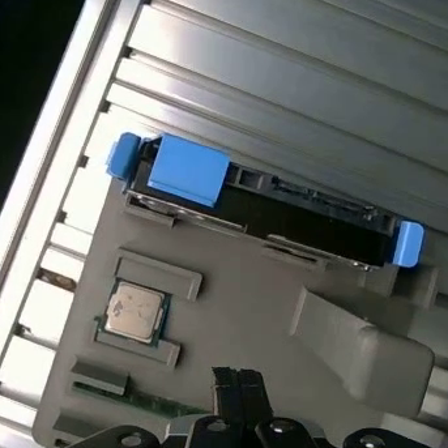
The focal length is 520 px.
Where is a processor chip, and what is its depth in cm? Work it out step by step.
Position in the image: (136, 306)
Opposite edges: (108, 304), (159, 320)
Apparent span = √((159 − 108)² + (320 − 304)²) = 53 px
True span ≈ 3.4 cm
Distance = focal length × true span / apparent span = 520 × 3.4 / 53 = 33.4 cm
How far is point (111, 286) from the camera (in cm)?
33.4
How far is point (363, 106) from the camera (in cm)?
35.4
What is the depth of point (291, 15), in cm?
35.5
